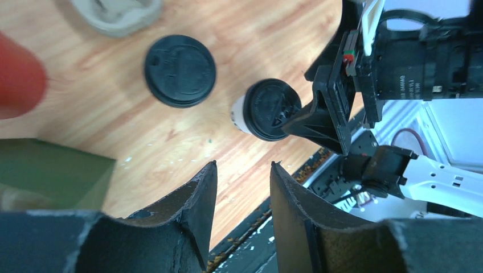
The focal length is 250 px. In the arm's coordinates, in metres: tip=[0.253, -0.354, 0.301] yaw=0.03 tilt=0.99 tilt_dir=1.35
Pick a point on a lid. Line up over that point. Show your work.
Lid: pixel (180, 69)
Where the gripper would land: (184, 156)
Offset right in the image ~ -0.023 m
Offset up in the image ~ 0.108 m
Image right, in the arm's axes = (cos(yaw), sin(yaw)) = (cos(0.03), sin(0.03)) = (1.000, 0.030)
Image up, in the arm's axes = (-sin(yaw), cos(yaw)) = (-0.030, 1.000)
Move = offset right * image right + offset up * image up = -0.023 * (1.000, 0.030) + 0.108 * (-0.030, 1.000) = (-0.026, 0.107) m
New position = tip + move = (0.253, -0.354) + (-0.026, 0.107) = (0.227, -0.247) m
Distance to move = sqrt((-0.026)**2 + 0.107**2) = 0.110 m
Already lined up (within 0.02 m)? 0.110 >= 0.02, so no
